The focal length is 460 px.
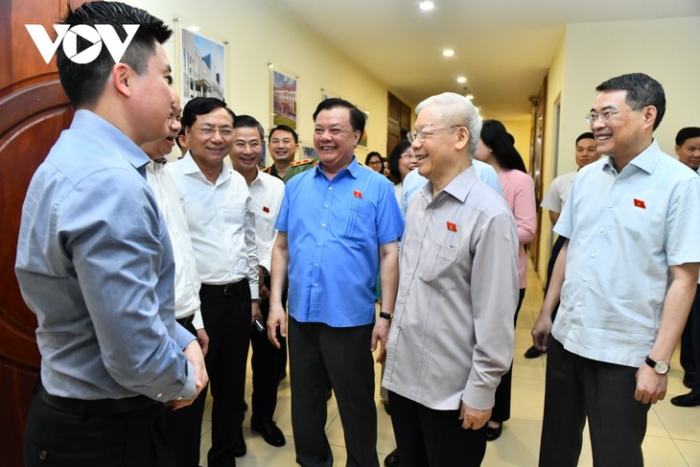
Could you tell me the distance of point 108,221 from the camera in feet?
2.79

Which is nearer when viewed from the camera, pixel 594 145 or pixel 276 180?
pixel 276 180

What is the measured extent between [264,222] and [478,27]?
420 cm

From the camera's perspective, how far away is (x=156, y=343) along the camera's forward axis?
941mm

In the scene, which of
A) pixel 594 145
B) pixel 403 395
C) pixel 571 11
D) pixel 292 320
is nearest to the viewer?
pixel 403 395

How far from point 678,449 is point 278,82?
4466 millimetres

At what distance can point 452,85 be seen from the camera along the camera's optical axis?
363 inches

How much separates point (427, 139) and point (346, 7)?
4.04 metres

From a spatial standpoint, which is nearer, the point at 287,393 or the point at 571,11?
the point at 287,393

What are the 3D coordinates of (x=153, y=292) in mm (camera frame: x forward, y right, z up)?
(931, -394, -119)

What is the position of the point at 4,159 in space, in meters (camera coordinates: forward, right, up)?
(1.72, -1.29, 0.27)

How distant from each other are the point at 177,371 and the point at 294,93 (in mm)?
4693

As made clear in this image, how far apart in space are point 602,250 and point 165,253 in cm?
138

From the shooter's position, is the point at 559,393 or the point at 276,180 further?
the point at 276,180

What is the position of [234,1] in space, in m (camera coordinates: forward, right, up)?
(4.08, -1.02, 2.04)

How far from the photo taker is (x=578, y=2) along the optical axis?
471cm

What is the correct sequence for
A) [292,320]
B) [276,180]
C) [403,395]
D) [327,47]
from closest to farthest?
1. [403,395]
2. [292,320]
3. [276,180]
4. [327,47]

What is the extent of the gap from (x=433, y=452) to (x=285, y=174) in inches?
99.7

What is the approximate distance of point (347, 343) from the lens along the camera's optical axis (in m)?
1.97

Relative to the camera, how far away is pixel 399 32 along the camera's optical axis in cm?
581

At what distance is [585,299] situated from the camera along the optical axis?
160cm

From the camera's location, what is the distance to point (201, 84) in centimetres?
366

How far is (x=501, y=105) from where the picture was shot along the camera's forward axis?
38.6ft
